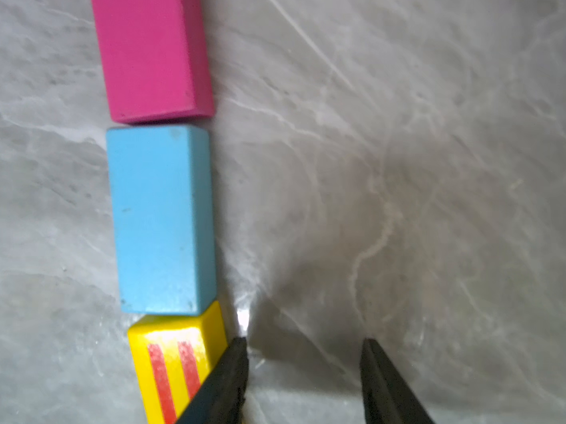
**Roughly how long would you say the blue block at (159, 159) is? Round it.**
~2 in.

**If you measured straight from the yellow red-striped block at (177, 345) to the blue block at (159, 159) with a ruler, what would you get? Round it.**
~2 in.

